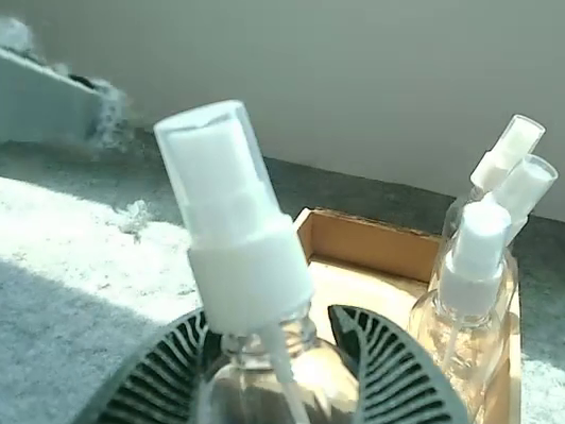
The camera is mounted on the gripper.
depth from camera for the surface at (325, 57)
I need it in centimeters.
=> About 44.5 cm
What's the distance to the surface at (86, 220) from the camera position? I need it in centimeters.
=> About 41.7 cm
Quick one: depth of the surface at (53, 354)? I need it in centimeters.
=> About 29.7 cm
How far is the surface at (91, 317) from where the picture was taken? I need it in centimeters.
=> About 32.3 cm
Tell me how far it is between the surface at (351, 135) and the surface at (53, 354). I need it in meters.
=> About 0.315 m
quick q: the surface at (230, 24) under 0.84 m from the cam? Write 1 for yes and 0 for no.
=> 1
